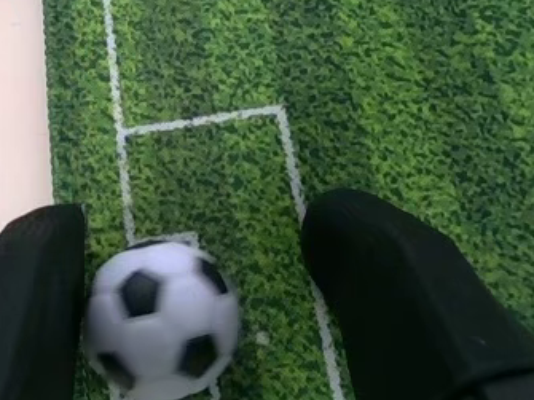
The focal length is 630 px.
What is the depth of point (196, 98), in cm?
11.8
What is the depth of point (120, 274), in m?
0.09
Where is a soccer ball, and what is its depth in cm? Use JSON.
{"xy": [163, 306], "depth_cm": 8.7}
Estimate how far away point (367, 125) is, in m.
0.11
